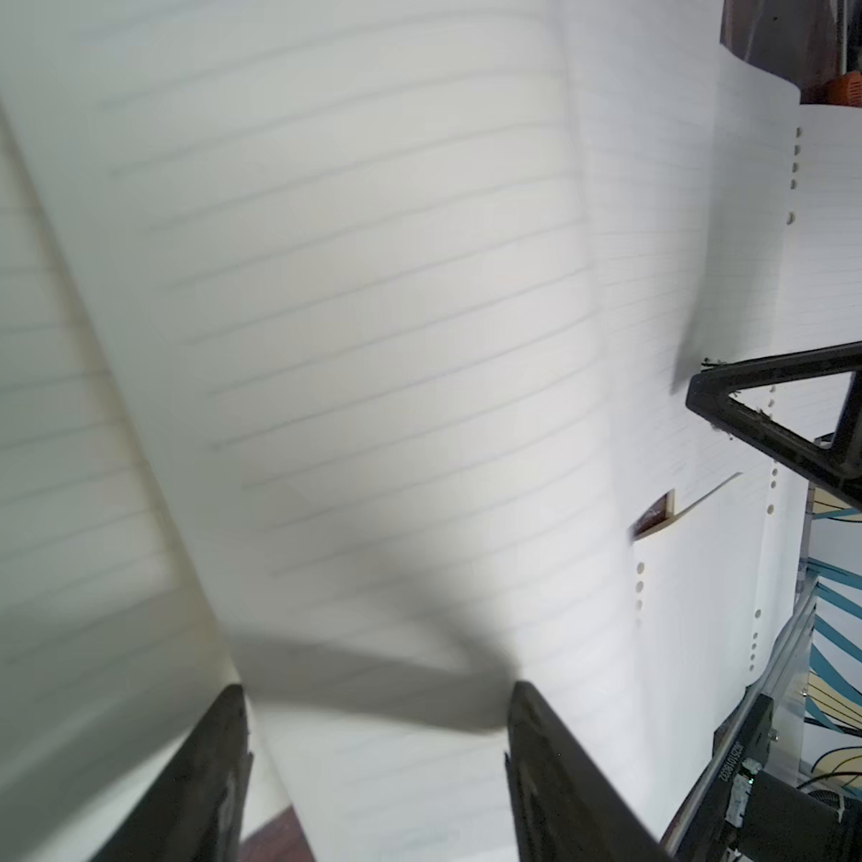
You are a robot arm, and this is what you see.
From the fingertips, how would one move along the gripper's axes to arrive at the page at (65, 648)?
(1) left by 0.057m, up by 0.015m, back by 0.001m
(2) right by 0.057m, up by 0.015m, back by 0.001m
(1)
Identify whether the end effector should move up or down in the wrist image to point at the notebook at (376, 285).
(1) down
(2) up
(2)
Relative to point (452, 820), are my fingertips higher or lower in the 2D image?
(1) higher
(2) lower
(1)
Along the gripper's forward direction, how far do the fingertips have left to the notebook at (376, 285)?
0.013m
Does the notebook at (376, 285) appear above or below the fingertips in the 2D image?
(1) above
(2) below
(1)
